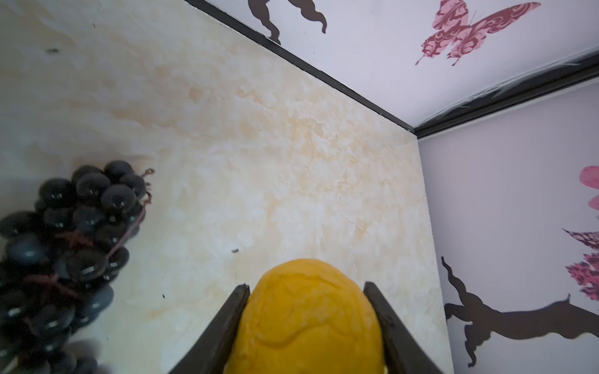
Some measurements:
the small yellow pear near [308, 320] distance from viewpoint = 7 cm.
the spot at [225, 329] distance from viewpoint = 7 cm.
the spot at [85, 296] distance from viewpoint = 14 cm.
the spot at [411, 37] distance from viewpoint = 41 cm.
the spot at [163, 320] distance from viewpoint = 19 cm.
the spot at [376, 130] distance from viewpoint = 51 cm.
